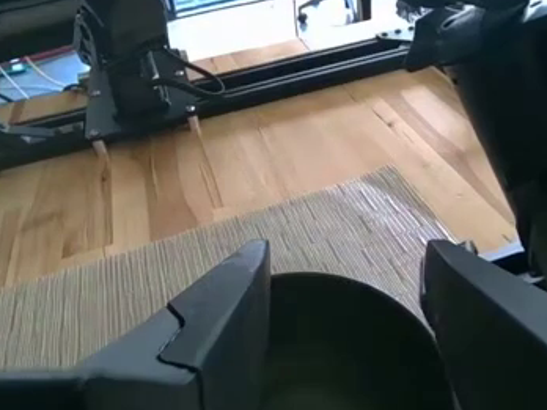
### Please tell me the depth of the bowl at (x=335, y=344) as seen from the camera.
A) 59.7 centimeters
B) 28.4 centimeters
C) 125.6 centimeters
B

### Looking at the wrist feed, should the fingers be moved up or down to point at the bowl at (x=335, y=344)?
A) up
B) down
B

